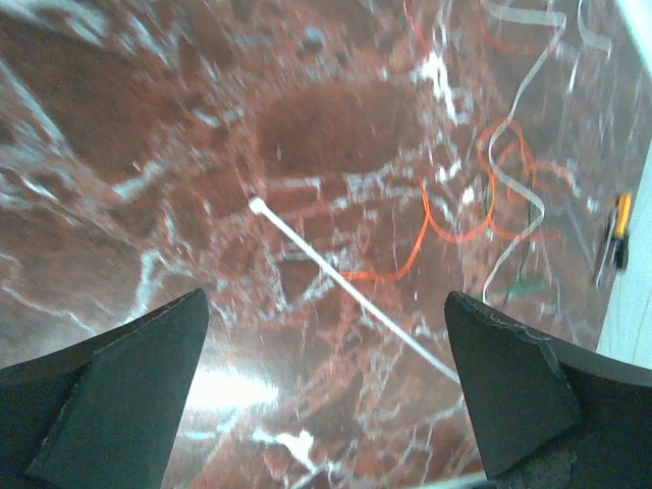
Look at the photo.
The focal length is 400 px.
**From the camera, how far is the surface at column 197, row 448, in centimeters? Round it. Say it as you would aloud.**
twenty-seven centimetres

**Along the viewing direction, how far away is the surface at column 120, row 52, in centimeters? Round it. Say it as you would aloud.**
twenty-one centimetres

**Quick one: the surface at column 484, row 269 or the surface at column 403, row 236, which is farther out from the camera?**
the surface at column 484, row 269

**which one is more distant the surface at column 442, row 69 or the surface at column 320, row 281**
the surface at column 442, row 69

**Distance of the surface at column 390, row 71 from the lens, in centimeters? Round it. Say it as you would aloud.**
thirty-three centimetres

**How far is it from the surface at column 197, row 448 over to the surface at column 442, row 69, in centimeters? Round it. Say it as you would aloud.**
thirty-seven centimetres

